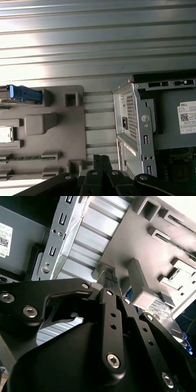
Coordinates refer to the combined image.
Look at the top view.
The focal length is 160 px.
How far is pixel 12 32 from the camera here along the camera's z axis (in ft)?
1.232

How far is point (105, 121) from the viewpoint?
0.374 metres

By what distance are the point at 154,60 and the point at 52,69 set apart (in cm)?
24.0

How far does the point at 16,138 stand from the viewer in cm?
35.4

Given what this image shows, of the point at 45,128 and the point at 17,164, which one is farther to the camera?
the point at 17,164

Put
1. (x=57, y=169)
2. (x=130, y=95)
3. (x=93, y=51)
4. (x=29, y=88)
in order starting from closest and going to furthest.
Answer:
1. (x=29, y=88)
2. (x=130, y=95)
3. (x=57, y=169)
4. (x=93, y=51)

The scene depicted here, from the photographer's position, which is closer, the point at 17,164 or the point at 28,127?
the point at 28,127

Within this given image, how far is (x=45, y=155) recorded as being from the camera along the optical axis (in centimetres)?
33.6

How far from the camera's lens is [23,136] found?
35.6cm

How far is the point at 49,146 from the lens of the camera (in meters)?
0.358

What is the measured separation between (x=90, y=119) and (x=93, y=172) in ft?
0.851

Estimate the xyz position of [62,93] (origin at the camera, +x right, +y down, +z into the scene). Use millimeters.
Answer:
(-81, -11, 367)

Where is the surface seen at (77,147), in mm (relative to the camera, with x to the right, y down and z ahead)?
(-46, 112, 363)

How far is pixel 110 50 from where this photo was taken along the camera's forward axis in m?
0.385

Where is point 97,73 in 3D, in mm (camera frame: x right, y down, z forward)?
(-1, -58, 380)

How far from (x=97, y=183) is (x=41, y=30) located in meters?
0.379

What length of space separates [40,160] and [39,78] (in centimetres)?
18.4

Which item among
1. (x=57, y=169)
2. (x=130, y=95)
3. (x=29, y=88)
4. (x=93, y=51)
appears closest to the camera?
(x=29, y=88)

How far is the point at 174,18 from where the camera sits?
1.307 feet

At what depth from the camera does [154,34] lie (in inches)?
15.47

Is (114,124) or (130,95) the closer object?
(130,95)

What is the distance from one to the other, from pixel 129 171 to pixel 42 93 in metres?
0.222

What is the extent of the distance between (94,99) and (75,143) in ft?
0.364
